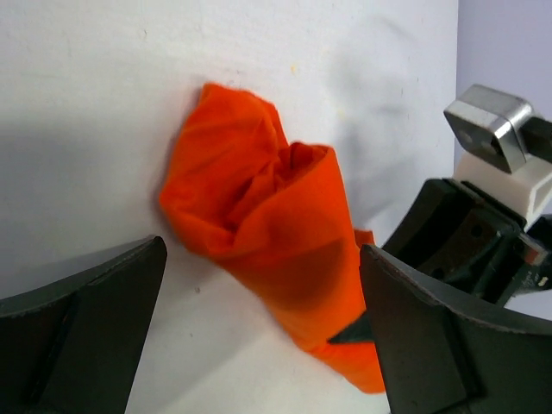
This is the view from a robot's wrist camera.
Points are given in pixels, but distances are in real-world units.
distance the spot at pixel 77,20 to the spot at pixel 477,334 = 15.4 centimetres
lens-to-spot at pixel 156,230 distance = 15.3 centimetres
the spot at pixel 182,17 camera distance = 15.4 centimetres
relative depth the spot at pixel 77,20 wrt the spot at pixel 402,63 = -26.1 centimetres
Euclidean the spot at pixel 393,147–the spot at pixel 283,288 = 27.8 centimetres
